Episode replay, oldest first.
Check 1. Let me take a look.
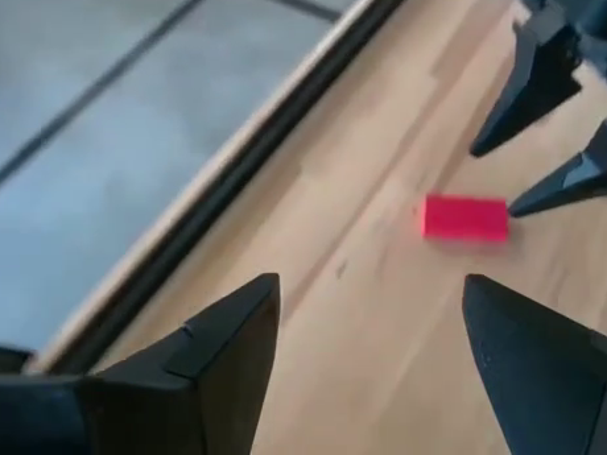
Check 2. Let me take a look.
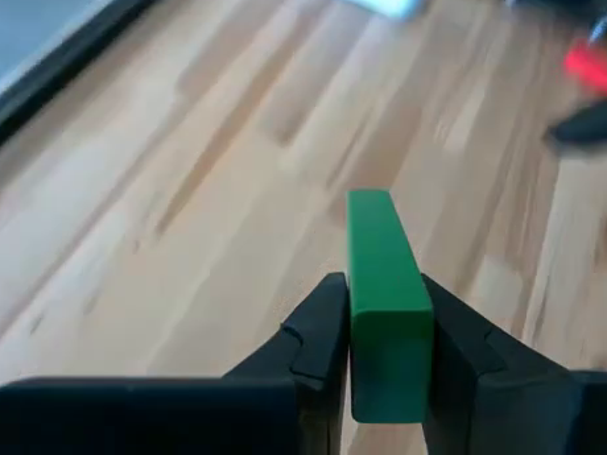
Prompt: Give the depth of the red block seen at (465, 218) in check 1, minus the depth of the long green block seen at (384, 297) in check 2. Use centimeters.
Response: 23.6 cm.

